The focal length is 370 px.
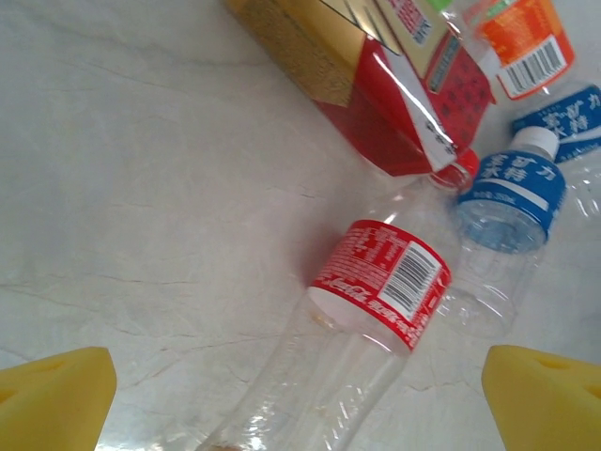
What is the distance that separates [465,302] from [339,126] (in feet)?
0.60

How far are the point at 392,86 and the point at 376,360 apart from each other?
0.17 metres

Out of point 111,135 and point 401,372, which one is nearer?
point 111,135

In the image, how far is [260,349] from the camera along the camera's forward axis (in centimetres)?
20.0

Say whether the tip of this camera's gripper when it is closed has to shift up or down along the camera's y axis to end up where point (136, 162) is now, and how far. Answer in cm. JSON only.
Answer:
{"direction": "up", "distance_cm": 6.4}

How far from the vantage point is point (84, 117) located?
15.4 centimetres

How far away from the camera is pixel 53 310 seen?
5.92 inches

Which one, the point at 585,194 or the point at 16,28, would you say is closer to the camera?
the point at 16,28

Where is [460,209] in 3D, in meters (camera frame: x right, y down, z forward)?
(0.112, -0.012, 0.248)

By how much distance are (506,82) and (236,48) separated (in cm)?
18.9

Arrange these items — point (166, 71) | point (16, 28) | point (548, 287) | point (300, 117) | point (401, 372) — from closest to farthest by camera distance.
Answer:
point (16, 28), point (166, 71), point (300, 117), point (401, 372), point (548, 287)

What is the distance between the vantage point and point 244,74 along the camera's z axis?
0.19m

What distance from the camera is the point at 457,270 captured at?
0.29 m

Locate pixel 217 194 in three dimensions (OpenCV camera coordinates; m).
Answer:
(-0.039, -0.016, 0.186)

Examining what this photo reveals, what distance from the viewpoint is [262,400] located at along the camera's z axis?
0.20 meters

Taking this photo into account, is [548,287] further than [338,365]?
Yes

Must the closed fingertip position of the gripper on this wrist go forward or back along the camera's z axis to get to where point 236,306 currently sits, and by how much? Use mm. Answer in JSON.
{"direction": "forward", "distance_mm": 100}

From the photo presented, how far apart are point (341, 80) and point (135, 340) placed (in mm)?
152

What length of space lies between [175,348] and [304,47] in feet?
0.50

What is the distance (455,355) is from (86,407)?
277 millimetres

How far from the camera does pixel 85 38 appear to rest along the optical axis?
0.505 feet

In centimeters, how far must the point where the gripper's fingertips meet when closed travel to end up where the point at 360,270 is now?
8.6

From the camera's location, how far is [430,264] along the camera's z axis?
0.18 metres

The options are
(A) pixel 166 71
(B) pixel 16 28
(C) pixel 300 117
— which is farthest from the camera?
(C) pixel 300 117

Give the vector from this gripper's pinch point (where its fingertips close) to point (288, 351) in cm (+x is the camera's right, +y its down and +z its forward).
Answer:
(-0.4, 3.6, 11.7)

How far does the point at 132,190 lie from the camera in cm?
16.5

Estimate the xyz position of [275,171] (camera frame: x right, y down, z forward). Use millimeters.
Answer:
(-11, -30, 202)
